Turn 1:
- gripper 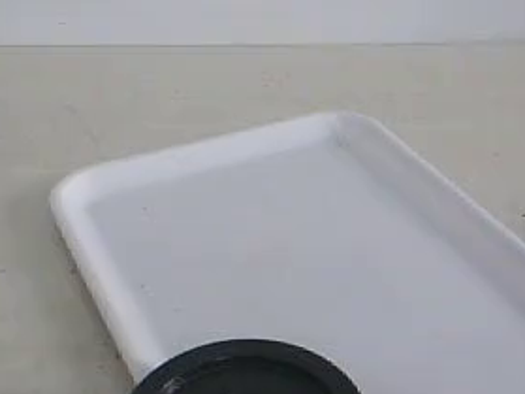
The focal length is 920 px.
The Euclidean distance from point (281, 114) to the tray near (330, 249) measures 15.4 cm.
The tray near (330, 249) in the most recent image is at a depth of 46.4 cm.
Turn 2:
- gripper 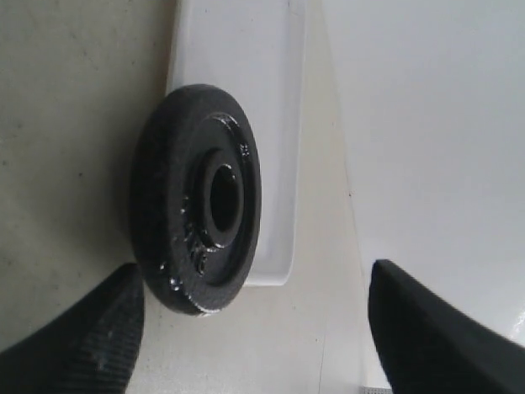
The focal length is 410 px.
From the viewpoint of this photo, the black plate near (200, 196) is 14.9 cm away.
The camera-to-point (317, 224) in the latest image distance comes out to 45.0 cm.
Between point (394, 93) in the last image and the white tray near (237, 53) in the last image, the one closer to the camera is the white tray near (237, 53) in the last image.
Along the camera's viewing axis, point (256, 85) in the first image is 63.0 cm out.
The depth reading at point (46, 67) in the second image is 11.5 cm.
